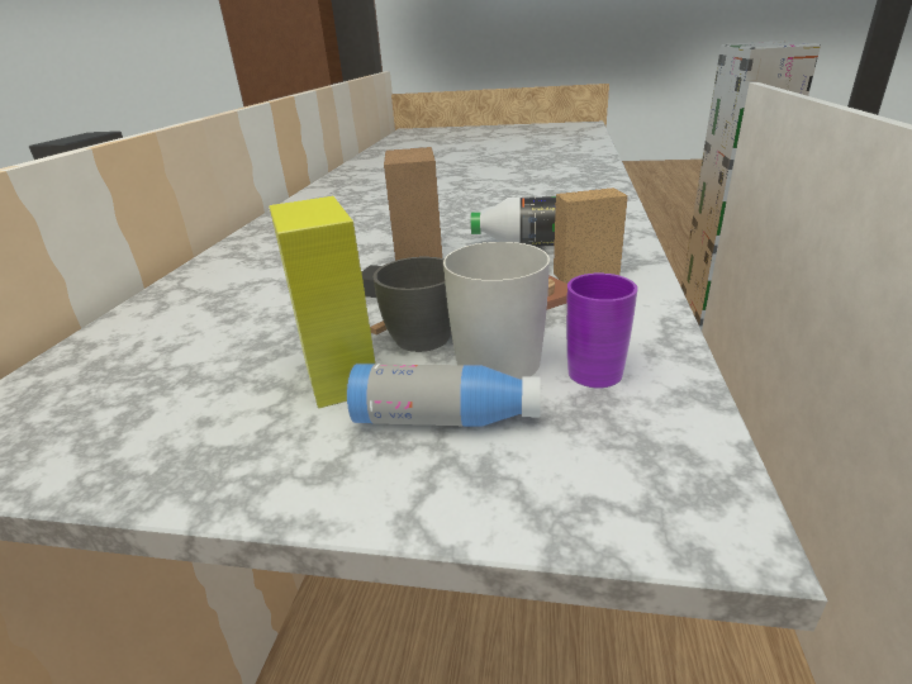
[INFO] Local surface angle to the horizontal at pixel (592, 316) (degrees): 89 degrees
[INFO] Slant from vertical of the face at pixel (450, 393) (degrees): 39 degrees
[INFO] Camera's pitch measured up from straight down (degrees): 60 degrees
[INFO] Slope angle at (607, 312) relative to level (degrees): 89 degrees
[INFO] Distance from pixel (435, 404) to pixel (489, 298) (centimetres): 9.2 centimeters
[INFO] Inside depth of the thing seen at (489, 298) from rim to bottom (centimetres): 9.5 centimeters
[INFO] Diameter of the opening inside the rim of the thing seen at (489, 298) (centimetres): 8.4 centimeters
